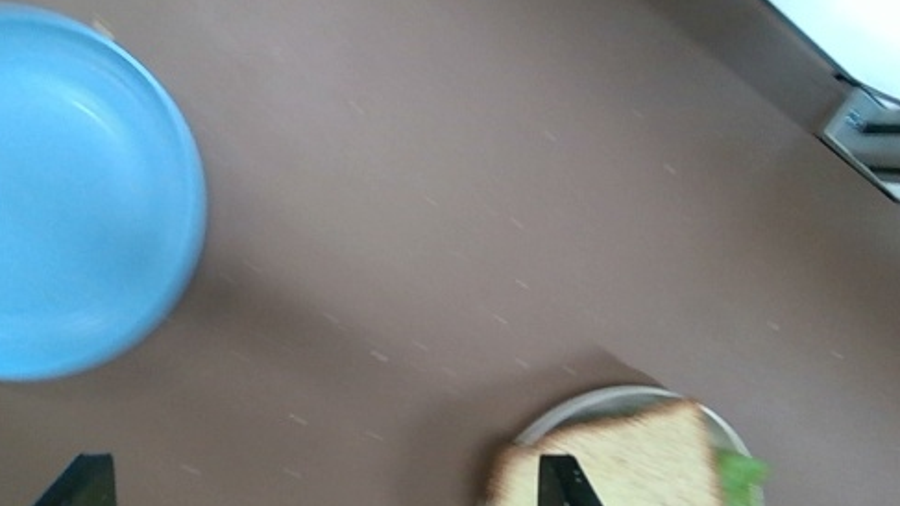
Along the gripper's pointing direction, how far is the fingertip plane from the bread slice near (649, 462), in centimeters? Approx. 26.4 centimeters.
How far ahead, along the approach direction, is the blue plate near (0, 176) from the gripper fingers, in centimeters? Approx. 23.9 centimeters.
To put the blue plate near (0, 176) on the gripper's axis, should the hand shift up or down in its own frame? Up.
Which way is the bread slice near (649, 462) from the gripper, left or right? Right.
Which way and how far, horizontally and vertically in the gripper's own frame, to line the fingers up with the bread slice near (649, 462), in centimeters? Right: 17.9 centimeters, then down: 12.4 centimeters.
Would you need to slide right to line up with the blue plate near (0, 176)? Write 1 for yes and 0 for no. 0
